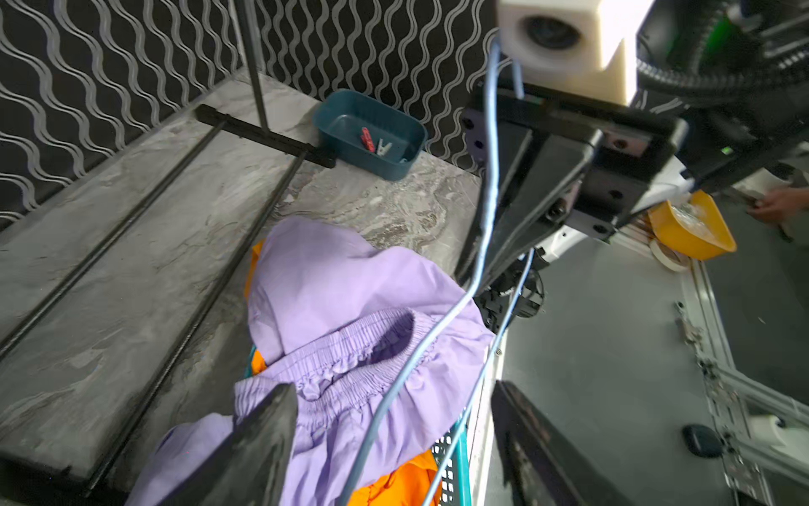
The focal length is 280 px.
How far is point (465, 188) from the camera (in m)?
0.694
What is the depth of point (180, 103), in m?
0.653
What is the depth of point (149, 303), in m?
0.424
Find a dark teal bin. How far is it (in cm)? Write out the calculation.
Position in the image: (349, 111)
Edges: (318, 110), (416, 157)
Apparent span = √((416 − 318)² + (157 − 110)²) = 109 px
Real span ≈ 24.9 cm
Depth = focal length × real span / apparent span = 280 × 24.9 / 109 = 64.0 cm
